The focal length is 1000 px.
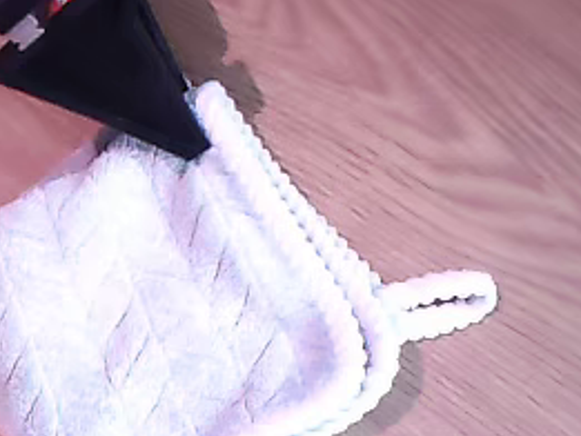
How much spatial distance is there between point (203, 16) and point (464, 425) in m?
0.20

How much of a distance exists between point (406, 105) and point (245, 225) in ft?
0.29

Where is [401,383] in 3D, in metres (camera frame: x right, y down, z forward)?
(0.040, 0.060, 0.371)

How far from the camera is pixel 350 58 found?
0.42 meters

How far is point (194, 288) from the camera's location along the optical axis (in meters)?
0.37

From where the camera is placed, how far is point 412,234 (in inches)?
15.50

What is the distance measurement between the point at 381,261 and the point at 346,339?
56mm

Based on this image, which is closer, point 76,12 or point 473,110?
point 76,12

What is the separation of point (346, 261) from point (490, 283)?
0.179 feet

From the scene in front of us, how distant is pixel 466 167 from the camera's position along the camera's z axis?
40.4 centimetres

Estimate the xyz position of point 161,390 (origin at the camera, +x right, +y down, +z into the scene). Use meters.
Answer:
(-0.046, 0.062, 0.356)

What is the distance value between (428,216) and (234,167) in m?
0.08

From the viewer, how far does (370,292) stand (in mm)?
367

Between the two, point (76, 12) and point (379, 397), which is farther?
point (379, 397)

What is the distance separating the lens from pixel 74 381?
359mm

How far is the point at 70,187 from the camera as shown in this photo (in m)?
0.38

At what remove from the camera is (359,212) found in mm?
397

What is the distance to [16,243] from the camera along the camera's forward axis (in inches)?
14.79

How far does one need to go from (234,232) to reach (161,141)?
44mm

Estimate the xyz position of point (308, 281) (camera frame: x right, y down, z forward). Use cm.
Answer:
(0.6, 2.2, 36.0)

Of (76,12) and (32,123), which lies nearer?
(76,12)
